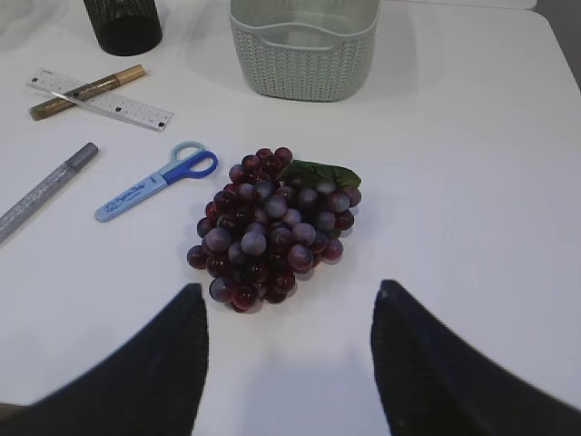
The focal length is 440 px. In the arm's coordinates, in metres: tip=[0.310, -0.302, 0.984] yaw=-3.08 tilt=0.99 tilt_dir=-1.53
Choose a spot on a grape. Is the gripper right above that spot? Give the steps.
Grape: at (272, 227)
Spot straight below the gripper: (271, 410)
Error right in the image ≈ -0.002 m
Error up in the image ≈ 0.120 m
Image right, in the arm's axes = (cos(yaw), sin(yaw)) = (cos(-3.08), sin(-3.08)) = (-0.998, -0.062)
Image up, in the arm's axes = (-sin(yaw), cos(yaw)) = (0.062, -0.998)
Move = error right * image right + error up * image up = -0.002 * (-0.998, -0.062) + 0.120 * (0.062, -0.998) = (0.009, -0.120) m
Goal = tip + move = (0.310, -0.302) + (0.009, -0.120) = (0.319, -0.422) m
Distance to move = sqrt(0.009^2 + (-0.120)^2) = 0.120 m
Lined up (within 0.02 m)? 0.120 >= 0.02, so no
